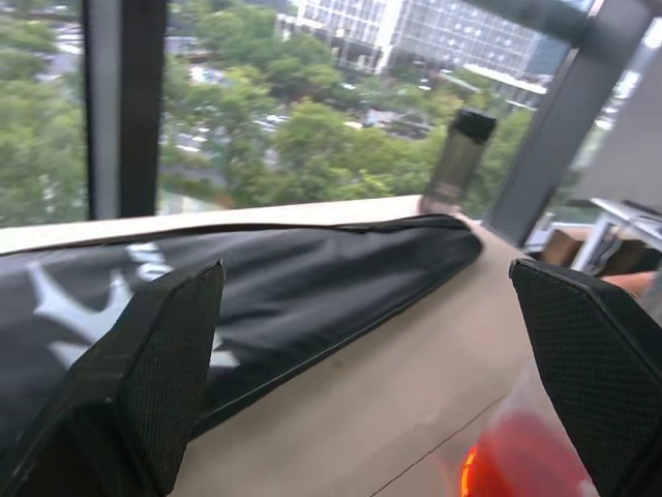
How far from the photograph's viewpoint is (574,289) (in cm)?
7.9

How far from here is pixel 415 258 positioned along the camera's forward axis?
0.490 m

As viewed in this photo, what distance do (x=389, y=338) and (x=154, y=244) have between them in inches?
9.18

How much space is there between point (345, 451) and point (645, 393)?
25.6 cm

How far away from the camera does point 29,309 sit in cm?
27.3

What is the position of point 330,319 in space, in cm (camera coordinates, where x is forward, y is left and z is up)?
(36.6, 0.5, -5.9)

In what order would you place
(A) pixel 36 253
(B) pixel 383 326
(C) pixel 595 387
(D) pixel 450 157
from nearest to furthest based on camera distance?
1. (C) pixel 595 387
2. (A) pixel 36 253
3. (B) pixel 383 326
4. (D) pixel 450 157

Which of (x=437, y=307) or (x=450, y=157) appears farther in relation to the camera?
(x=450, y=157)

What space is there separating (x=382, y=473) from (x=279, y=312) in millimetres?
145

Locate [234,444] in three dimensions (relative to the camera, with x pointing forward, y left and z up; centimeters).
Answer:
(26.7, 6.6, -12.5)

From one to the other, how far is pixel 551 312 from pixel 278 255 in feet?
1.094

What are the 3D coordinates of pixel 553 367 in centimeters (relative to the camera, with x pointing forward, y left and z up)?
(8.5, -4.5, -2.4)

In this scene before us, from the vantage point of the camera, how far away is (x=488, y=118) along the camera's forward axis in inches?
23.69

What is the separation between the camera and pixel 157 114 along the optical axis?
0.581 m

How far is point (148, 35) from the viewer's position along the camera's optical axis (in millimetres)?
516

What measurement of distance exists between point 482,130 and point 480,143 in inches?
0.77

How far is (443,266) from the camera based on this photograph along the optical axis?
0.502m

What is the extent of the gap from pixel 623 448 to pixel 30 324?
0.316 meters

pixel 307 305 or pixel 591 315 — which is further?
pixel 307 305

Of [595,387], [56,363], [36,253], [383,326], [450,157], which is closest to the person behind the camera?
[595,387]

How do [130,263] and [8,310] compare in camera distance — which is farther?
[130,263]

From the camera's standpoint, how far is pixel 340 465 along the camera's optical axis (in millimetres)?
277

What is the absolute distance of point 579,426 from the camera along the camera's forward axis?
0.076m
